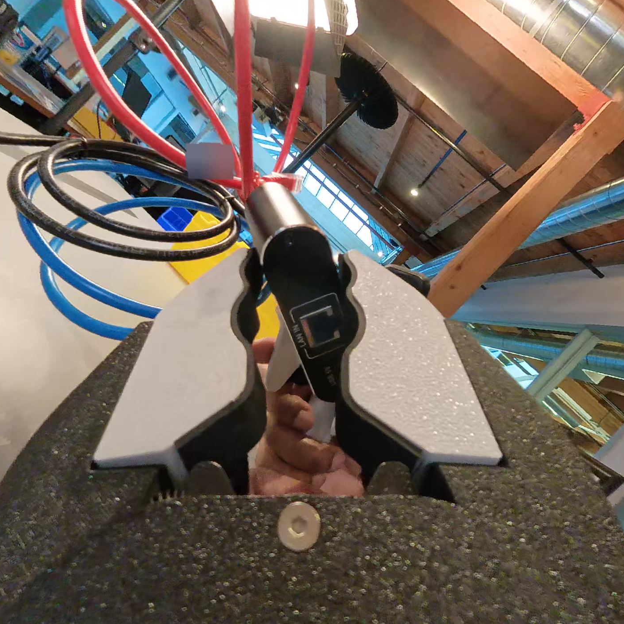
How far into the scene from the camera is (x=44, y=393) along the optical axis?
6.84 inches

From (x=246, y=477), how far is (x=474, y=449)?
16.4cm

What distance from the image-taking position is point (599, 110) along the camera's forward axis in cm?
193.2

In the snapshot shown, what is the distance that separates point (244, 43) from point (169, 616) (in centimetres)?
15.3

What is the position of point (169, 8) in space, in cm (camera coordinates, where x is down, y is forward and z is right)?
(-58.6, 63.0, -27.4)

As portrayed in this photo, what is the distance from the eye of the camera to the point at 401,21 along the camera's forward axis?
217.3cm

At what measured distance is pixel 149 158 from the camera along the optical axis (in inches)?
6.50

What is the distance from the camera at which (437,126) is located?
401.3 cm

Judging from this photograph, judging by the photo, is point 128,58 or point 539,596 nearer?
point 539,596

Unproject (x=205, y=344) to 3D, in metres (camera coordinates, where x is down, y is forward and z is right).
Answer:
(0.007, 0.085, -0.025)

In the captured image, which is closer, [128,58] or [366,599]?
[366,599]

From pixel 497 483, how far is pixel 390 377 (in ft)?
0.085

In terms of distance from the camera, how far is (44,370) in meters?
0.184

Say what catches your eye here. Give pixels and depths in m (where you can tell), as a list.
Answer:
- switch [302,281]: 0.120 m
- black cord [114,225]

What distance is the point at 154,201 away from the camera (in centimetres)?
22.3

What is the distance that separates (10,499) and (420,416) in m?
0.070

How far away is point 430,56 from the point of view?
2124mm
